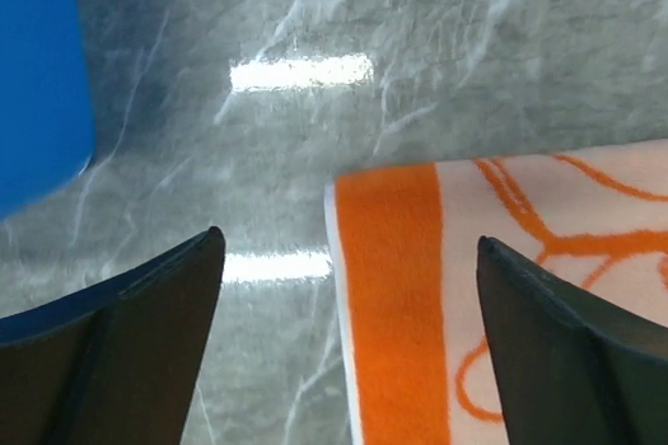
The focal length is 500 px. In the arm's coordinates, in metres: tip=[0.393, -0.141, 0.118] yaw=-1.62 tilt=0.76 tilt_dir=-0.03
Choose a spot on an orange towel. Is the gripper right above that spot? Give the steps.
Orange towel: pixel (663, 226)
Going straight down, the gripper lands at: (360, 200)
Gap right in the image ≈ 0.146 m
Gap up in the image ≈ -0.011 m
Image right, in the arm's axes = (cos(yaw), sin(yaw)) = (cos(-1.62), sin(-1.62)) = (-0.049, -0.999)
Image up, in the arm's axes = (-sin(yaw), cos(yaw)) = (0.999, -0.049)
Move = gap right · image right + gap up · image up = 0.146 · (-0.049, -0.999) + (-0.011) · (0.999, -0.049) = (-0.018, -0.145) m
Goal = tip + move = (0.393, -0.141) + (-0.018, -0.145) = (0.375, -0.286) m
Distance to move = √((-0.018)² + (-0.145)²) = 0.146 m
Lined up (within 0.02 m)? 0.146 ≥ 0.02, so no
